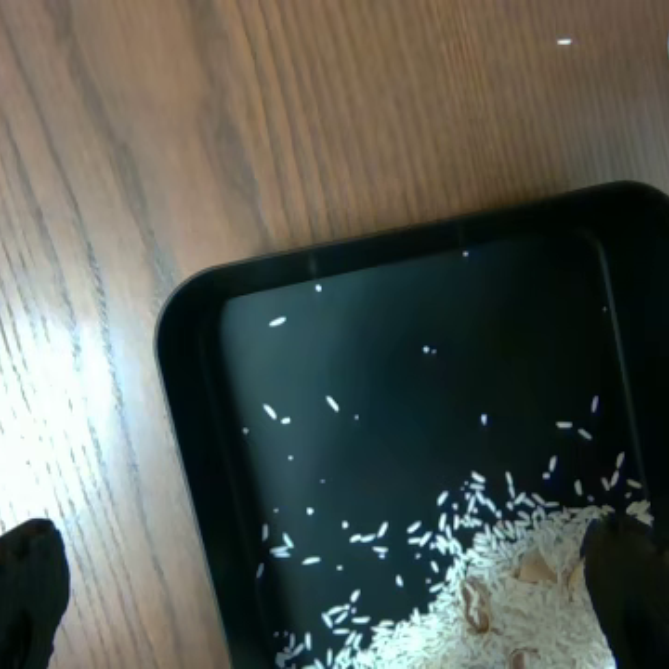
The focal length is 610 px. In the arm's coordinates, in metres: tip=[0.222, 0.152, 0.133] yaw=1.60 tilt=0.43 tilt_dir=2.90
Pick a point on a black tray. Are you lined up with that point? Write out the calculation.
Black tray: at (209, 374)
Where the gripper would land: (277, 406)
Gap right in the picture ≈ -0.026 m
Gap up in the picture ≈ 0.013 m
Picture right, in the arm's axes = (cos(yaw), sin(yaw)) = (cos(1.60), sin(1.60)) = (-0.029, 1.000)
Picture up, in the arm's axes = (-sin(yaw), cos(yaw)) = (-1.000, -0.029)
Move = gap right × picture right + gap up × picture up = -0.026 × (-0.029, 1.000) + 0.013 × (-1.000, -0.029) = (-0.012, -0.026) m
Target = tip + move = (0.222, 0.152) + (-0.012, -0.026) = (0.210, 0.126) m
Length of the move = √((-0.012)² + (-0.026)²) = 0.029 m
Lined up (within 0.02 m)? 0.029 ≥ 0.02, so no
